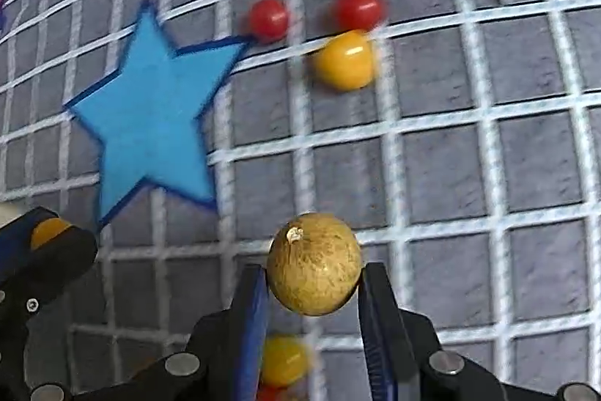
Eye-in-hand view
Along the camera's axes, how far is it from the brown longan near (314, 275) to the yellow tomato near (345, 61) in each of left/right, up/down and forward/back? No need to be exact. 13 mm to the right / 68 mm up / 66 mm forward
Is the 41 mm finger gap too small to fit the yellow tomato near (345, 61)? no
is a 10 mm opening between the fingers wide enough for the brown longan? no
